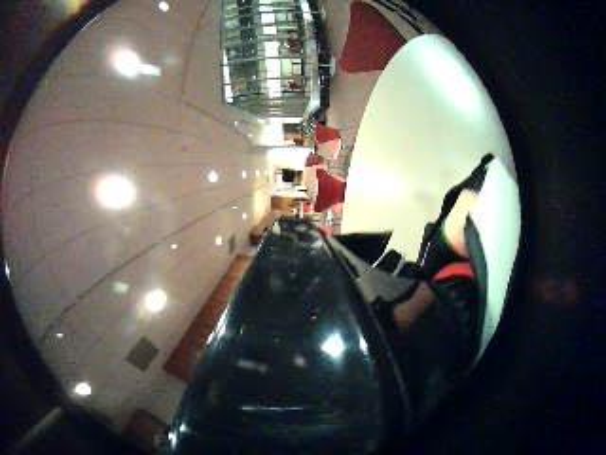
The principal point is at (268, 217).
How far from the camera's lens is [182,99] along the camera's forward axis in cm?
186.1

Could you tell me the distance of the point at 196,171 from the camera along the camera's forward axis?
8.995 feet

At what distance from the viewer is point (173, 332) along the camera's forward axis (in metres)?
2.239

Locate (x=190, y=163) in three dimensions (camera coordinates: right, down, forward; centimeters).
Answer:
(-151.5, -103.8, 252.5)

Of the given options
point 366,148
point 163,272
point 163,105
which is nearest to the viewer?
point 366,148

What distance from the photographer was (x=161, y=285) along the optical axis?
2087mm

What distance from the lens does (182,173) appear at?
93.91 inches

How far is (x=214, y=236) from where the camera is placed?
150.38 inches

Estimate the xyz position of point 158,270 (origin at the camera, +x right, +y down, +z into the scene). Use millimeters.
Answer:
(-1879, 893, 2025)

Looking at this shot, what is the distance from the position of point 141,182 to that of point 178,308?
2607 millimetres

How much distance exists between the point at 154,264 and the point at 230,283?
113.54 inches

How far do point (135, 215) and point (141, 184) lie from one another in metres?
0.427

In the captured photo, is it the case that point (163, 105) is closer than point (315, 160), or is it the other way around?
point (163, 105)

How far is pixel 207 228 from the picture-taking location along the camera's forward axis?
3.429 m

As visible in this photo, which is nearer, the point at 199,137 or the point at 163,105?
the point at 163,105

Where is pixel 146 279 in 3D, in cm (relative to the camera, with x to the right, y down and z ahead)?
(-192.8, 98.2, 176.7)

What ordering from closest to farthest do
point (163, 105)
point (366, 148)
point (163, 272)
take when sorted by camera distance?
point (366, 148), point (163, 105), point (163, 272)

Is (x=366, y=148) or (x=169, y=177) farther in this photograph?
(x=169, y=177)

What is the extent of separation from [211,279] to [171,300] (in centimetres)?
151.9

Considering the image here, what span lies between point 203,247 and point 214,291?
171.2cm

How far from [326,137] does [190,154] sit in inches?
94.98

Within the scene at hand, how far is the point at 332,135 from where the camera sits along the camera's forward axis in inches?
73.85

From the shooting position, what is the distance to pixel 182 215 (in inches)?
100.72
